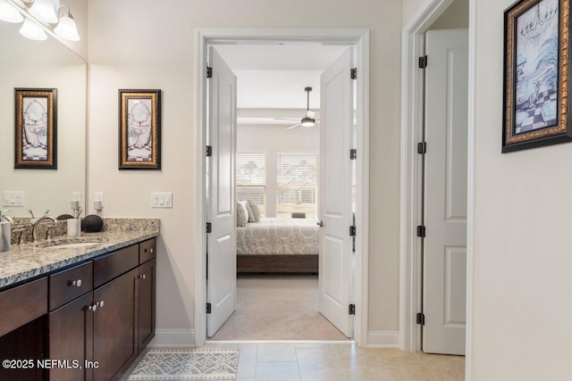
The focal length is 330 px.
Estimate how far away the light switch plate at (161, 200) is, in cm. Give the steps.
Opposite edges: (150, 200), (172, 200)
Physical size ≈ 17.1 cm
Size in pixels = 172 - 150 = 22 px
Depth = focal length * physical size / size in pixels = 330 * 17.1 / 22 = 256.5 cm
